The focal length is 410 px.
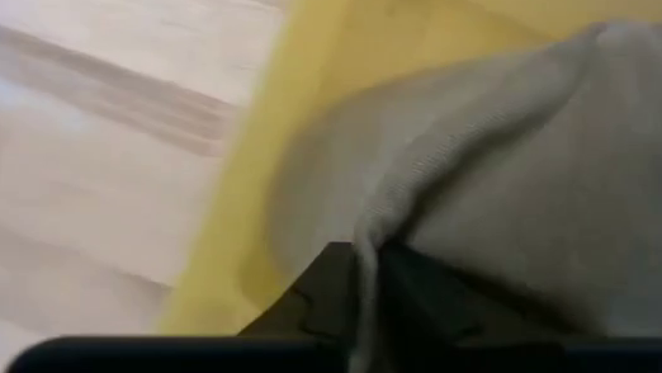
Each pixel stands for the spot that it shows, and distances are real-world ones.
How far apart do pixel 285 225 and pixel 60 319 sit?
12.7 cm

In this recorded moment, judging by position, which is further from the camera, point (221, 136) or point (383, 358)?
point (221, 136)

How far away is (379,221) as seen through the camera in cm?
9.3

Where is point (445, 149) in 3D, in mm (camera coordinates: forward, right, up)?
(104, 29, 9)

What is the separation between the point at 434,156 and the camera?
0.102 metres

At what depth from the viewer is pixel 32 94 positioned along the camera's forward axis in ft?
0.621

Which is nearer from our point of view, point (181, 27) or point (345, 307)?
point (345, 307)

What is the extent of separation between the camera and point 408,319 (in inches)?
3.00

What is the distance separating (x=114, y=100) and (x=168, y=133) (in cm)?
3.0

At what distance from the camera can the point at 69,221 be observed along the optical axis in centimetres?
19.6

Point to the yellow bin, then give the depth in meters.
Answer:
[299,117], 0.184 meters

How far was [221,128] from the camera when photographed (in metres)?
0.186

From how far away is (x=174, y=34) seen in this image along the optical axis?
0.599 ft

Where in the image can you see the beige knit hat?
[526, 155]

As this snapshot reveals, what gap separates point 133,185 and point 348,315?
16.0cm

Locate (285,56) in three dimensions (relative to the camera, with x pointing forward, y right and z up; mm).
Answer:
(181, -20, 58)

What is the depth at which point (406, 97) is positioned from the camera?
6.83 inches

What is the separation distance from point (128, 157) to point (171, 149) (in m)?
0.022
